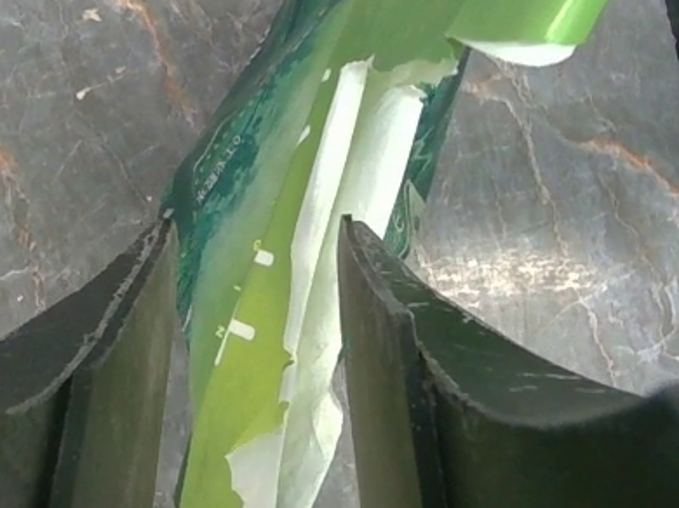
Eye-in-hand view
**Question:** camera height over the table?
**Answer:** 38.0 centimeters

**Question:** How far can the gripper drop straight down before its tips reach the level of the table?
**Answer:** 23.2 centimeters

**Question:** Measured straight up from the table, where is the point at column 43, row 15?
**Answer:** 0.0 centimeters

